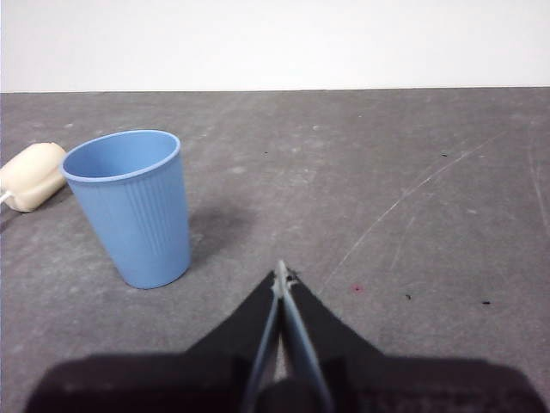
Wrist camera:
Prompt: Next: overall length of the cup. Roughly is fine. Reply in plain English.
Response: The true length of the cup, not its pixel size, is 128 millimeters.

